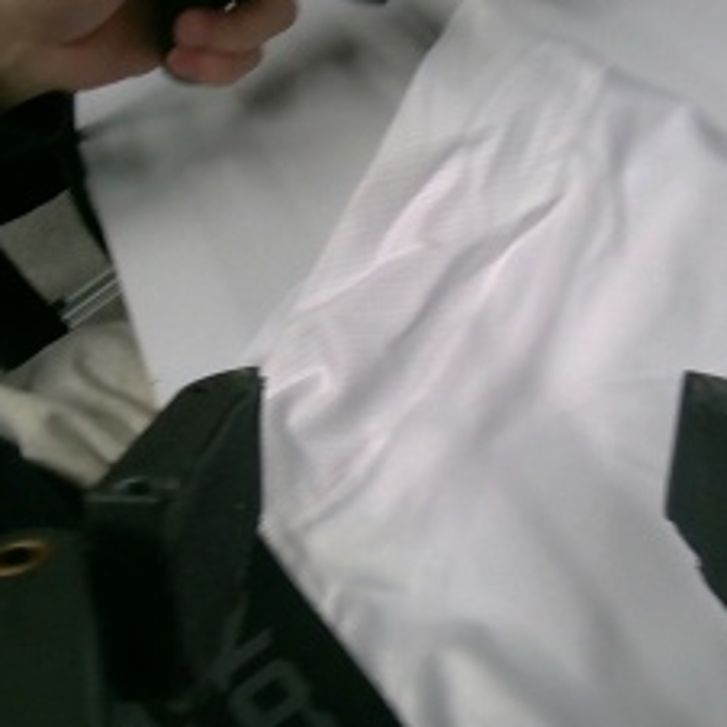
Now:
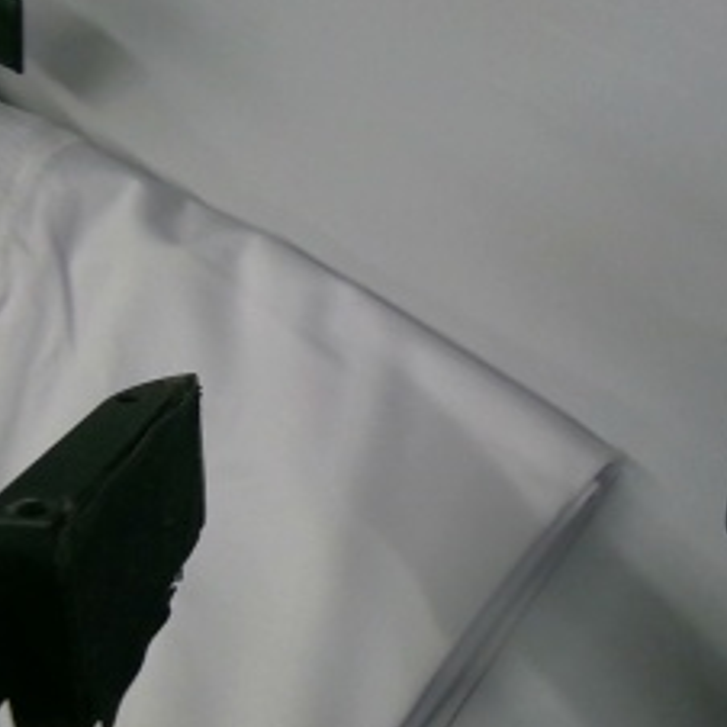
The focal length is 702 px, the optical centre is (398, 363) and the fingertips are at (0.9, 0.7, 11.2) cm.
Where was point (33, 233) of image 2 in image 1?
[595, 139]
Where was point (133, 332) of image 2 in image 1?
[694, 239]
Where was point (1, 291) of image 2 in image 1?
[557, 190]
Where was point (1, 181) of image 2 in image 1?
[565, 88]
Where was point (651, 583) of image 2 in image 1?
out of view
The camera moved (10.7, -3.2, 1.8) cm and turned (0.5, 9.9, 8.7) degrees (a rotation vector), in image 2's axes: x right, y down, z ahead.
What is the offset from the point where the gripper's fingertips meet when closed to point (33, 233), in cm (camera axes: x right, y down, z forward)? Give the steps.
In image 1: (595, 139)
Lens distortion: small
Corrected for the turn = (595, 139) rotated by (-0.5, -9.9, -8.7) degrees = (435, 135)
Disparity in x = 435 − 33 = 402 px
Pixels from centre = 435 − 398 = 37 px
Depth = (focal length × move right − pixels from centre × move ahead) ÷ disparity = (702 × 10.7 − 37 × 1.8) ÷ 402 = (7511.4 − 66.6) ÷ 402 = 7444.8 ÷ 402 = 18.5 cm
Right of the camera = (x − centre x) × depth ÷ focal length = (33 − 398) × 18.5 ÷ 702 = -9.6 cm
Down from the camera = (y − centre y) × depth ÷ focal length = (233 − 363) × 18.5 ÷ 702 = -3.4 cm
From the fingertips = (right, down, depth) − fingertips = (-9.6, -3.4, 18.5) − (0.9, 0.7, 11.2) = (-10.5, -4.1, 7.3) cm
Between the fingers? no
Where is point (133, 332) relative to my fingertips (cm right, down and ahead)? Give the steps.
In image 1: (694, 239)
Lens distortion: small
Corrected for the turn = (694, 239) rotated by (-0.5, -9.9, -8.7) degrees = (540, 219)
Disparity in x = 540 − 133 = 407 px
Pixels from centre = 540 − 398 = 142 px
Depth = (focal length × move right − pixels from centre × move ahead) ÷ disparity = (702 × 10.7 − 142 × 1.8) ÷ 407 = (7511.4 − 255.6) ÷ 407 = 7255.8 ÷ 407 = 17.8 cm
Right of the camera = (x − centre x) × depth ÷ focal length = (133 − 398) × 17.8 ÷ 702 = -6.7 cm
Down from the camera = (y − centre y) × depth ÷ focal length = (332 − 363) × 17.8 ÷ 702 = -0.8 cm
From the fingertips = (right, down, depth) − fingertips = (-6.7, -0.8, 17.8) − (0.9, 0.7, 11.2) = (-7.6, -1.5, 6.6) cm
Between the fingers? no
